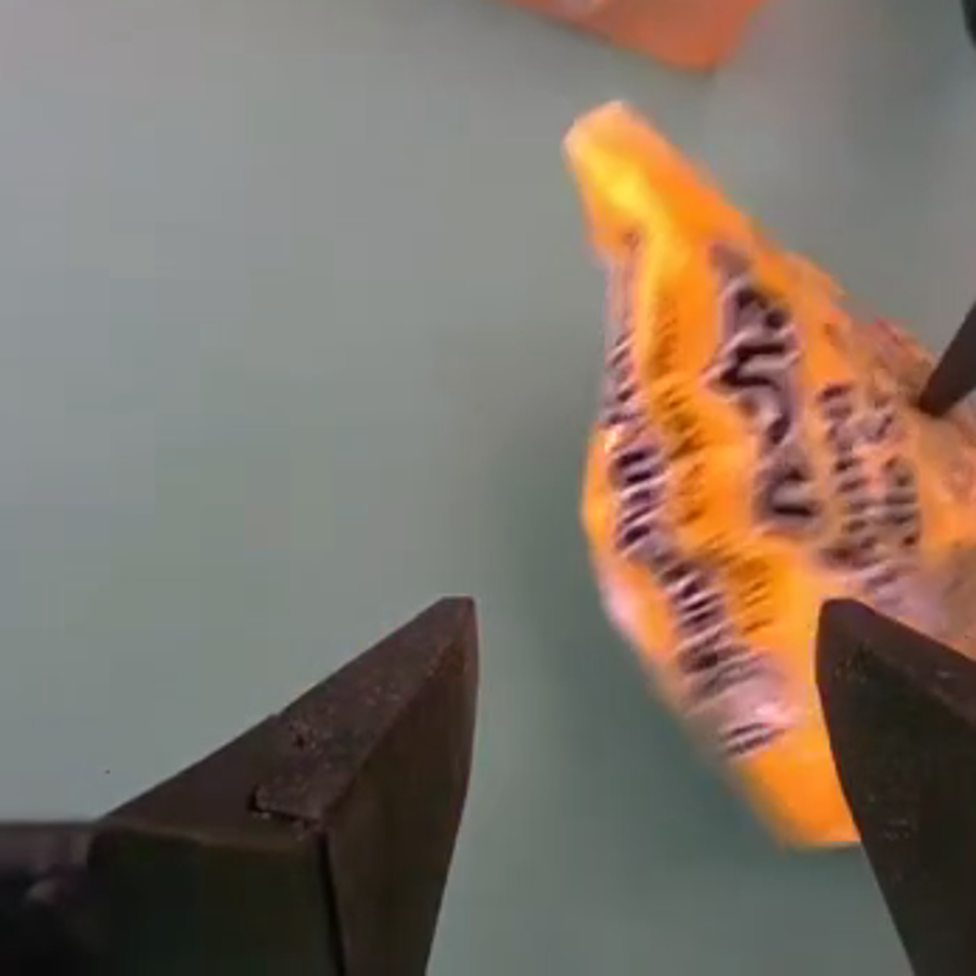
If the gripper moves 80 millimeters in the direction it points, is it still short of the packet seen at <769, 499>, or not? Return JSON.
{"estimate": false}
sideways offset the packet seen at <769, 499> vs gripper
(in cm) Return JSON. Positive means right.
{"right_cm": 2.1}
